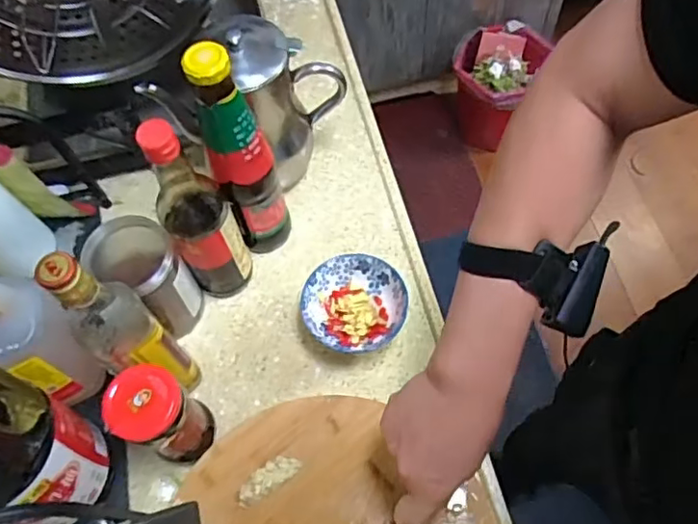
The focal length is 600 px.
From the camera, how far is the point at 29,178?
61.9 centimetres

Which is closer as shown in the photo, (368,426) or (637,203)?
(368,426)

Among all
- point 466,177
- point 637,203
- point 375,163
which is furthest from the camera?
point 466,177

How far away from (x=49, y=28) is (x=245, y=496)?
1.617 feet

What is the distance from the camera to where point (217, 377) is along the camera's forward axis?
0.65m

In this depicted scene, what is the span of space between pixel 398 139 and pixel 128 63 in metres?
1.25

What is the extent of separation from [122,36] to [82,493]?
1.487 ft

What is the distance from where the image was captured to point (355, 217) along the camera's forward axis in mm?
742

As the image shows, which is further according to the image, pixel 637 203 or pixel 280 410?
pixel 637 203

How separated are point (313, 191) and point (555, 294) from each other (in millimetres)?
399

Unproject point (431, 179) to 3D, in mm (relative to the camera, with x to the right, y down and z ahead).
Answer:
(244, -238, 1776)

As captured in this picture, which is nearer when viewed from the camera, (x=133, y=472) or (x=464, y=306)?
(x=464, y=306)

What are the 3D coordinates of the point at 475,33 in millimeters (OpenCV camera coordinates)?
(349, -627, 1700)

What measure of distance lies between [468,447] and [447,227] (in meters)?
1.30

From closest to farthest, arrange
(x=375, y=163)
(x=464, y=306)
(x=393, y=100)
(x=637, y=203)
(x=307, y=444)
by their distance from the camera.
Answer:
(x=464, y=306) < (x=307, y=444) < (x=375, y=163) < (x=637, y=203) < (x=393, y=100)

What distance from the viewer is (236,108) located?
1.768ft

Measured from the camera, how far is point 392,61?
70.21 inches

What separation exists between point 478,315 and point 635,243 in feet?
4.59

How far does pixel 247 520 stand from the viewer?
0.56 m

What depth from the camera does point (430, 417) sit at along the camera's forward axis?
446mm

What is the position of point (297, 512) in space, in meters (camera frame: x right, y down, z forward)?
(-0.049, 0.242, 0.563)

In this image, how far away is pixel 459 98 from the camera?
1.90 metres

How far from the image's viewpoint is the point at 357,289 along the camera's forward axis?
26.40 inches
